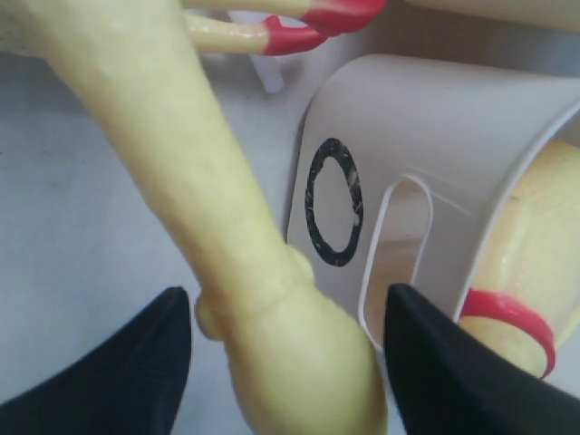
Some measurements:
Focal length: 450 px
| depth of the surface at (44, 161) | 209 mm |
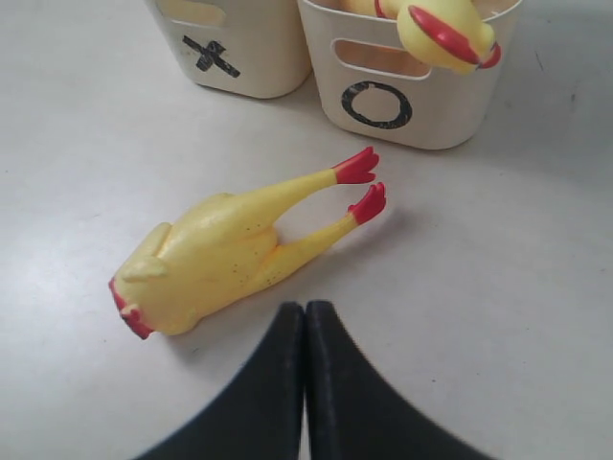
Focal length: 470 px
| depth of the surface at (556, 126) | 434 mm |
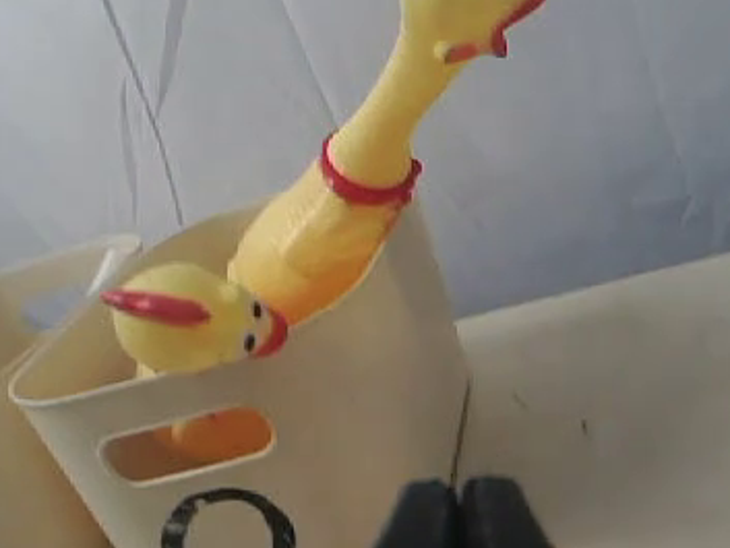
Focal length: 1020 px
| depth of the surface at (716, 65) | 717 mm |
